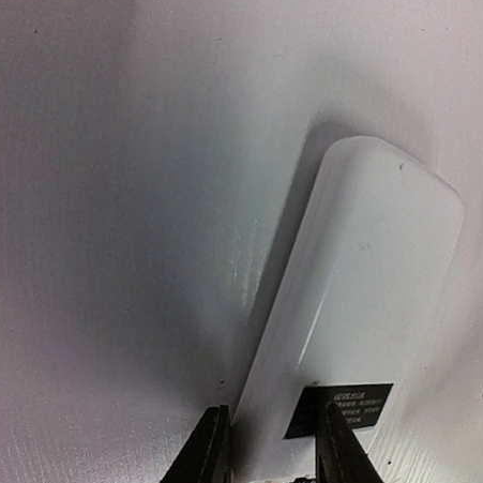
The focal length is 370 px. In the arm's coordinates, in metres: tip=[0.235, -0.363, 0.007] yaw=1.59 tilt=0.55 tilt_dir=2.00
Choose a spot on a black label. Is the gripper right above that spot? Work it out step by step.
Black label: pixel (361, 403)
Where the gripper would land: (271, 424)
Error right in the picture ≈ 0.027 m
Error up in the picture ≈ 0.000 m
Picture right, in the arm's axes = (cos(yaw), sin(yaw)) = (cos(1.59), sin(1.59)) = (-0.019, 1.000)
Picture up, in the arm's axes = (-sin(yaw), cos(yaw)) = (-1.000, -0.019)
Move = error right × picture right + error up × picture up = 0.027 × (-0.019, 1.000) + 0.000 × (-1.000, -0.019) = (-0.001, 0.027) m
New position = tip + move = (0.235, -0.363) + (-0.001, 0.027) = (0.234, -0.336) m
Length of the move = √((-0.001)² + 0.027²) = 0.027 m
Lined up (within 0.02 m)? 0.027 ≥ 0.02, so no
